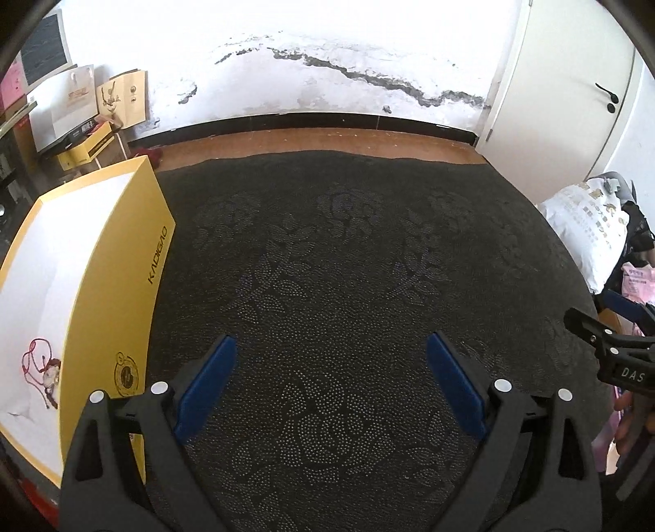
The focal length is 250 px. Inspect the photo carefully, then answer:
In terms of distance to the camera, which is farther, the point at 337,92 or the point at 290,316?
the point at 337,92

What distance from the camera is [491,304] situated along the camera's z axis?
0.25m

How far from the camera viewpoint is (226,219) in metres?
0.29

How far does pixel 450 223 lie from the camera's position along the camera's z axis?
317mm

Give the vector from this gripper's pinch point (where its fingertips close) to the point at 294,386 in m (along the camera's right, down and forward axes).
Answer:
(-0.028, 0.065, 0.058)

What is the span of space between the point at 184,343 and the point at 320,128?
149.9 cm

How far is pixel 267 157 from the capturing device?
376 millimetres

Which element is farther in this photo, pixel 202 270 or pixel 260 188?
pixel 260 188

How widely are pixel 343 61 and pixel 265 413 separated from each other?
5.048ft

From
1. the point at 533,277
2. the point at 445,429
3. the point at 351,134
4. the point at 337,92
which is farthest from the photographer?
the point at 351,134

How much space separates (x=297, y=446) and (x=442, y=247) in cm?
26.8

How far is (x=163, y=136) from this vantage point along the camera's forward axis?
1183 millimetres

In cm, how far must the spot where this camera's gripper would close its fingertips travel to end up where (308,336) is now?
9.1

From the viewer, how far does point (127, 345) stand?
15.3 centimetres

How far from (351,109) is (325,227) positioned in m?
1.37

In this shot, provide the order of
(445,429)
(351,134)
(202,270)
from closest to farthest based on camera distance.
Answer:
(445,429) → (202,270) → (351,134)

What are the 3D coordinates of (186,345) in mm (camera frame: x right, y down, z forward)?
(-130, 74, 197)

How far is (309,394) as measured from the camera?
7.30 inches

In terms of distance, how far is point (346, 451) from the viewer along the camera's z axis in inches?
6.25

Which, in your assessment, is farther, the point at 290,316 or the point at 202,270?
the point at 202,270

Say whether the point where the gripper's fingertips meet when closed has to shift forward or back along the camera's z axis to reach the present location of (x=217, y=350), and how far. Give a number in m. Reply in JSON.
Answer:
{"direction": "back", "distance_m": 0.035}

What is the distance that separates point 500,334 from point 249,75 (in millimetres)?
1520

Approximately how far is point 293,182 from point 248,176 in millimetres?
71

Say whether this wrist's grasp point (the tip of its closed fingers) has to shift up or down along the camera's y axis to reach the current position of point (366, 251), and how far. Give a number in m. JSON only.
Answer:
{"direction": "up", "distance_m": 0.050}

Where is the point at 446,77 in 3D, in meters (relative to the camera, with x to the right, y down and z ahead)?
(0.755, -1.196, 1.139)

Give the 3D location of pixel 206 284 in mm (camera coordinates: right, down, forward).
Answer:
(-124, 20, 235)

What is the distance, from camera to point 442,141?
148.5 centimetres
